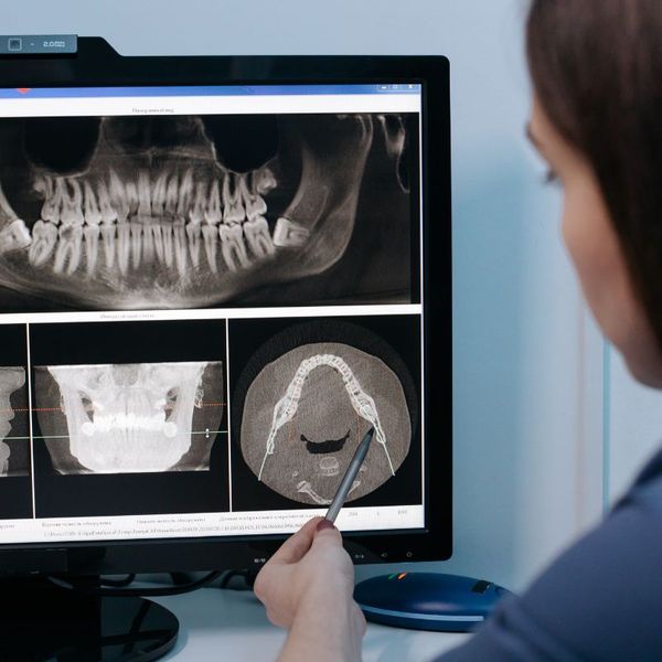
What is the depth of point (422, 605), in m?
1.009
